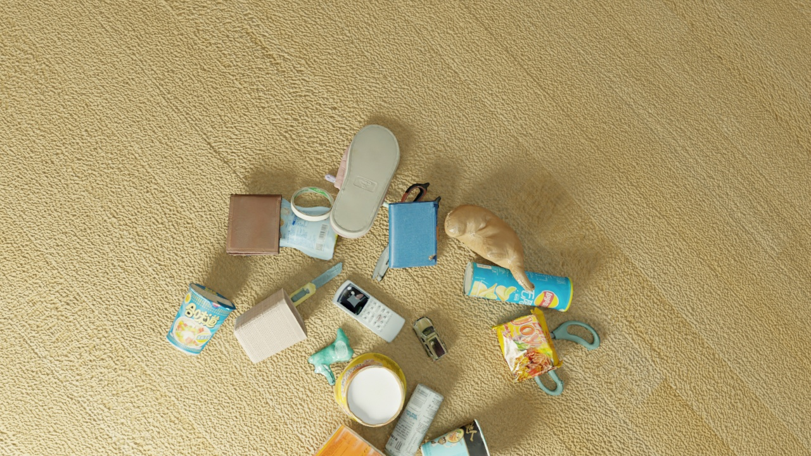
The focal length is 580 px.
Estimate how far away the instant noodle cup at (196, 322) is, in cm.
109.2
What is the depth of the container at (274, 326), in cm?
109.6
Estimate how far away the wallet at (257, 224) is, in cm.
113.0
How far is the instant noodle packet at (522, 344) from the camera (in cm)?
116.2
